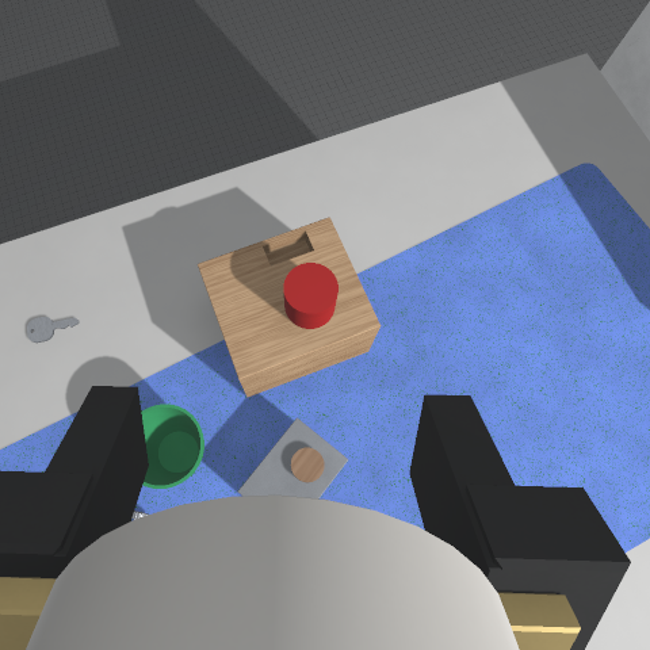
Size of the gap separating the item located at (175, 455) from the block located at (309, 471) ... 3.6 cm
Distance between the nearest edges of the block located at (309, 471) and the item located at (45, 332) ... 21.6 cm
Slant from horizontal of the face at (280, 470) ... 0 degrees
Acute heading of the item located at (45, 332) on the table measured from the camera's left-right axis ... 14 degrees
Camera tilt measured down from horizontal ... 71 degrees
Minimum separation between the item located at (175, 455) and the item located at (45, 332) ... 13.2 cm
